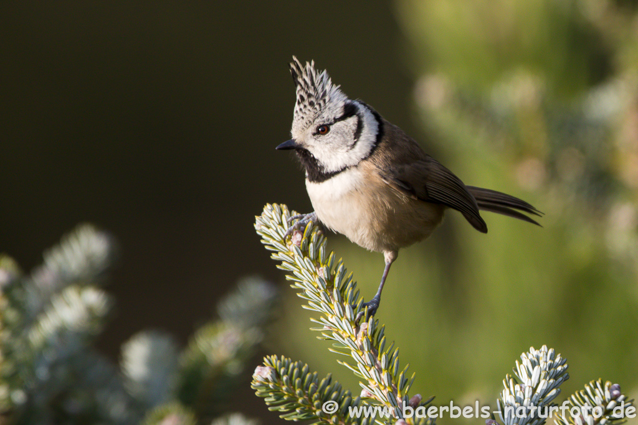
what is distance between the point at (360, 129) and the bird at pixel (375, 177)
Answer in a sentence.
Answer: The segment joining the point at (360, 129) and the bird at pixel (375, 177) has a length of 2.2 centimetres.
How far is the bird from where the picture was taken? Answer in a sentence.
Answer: Looking through the camera, the bird is about 31.4 centimetres away.
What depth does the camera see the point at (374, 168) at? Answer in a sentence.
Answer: Relative to the camera, the point at (374, 168) sits at a depth of 31.6 centimetres.
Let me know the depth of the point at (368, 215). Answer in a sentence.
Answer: The camera sees the point at (368, 215) at a depth of 30.7 centimetres.
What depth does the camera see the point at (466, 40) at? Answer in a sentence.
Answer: From the viewpoint of this photo, the point at (466, 40) is 35.3 centimetres away.
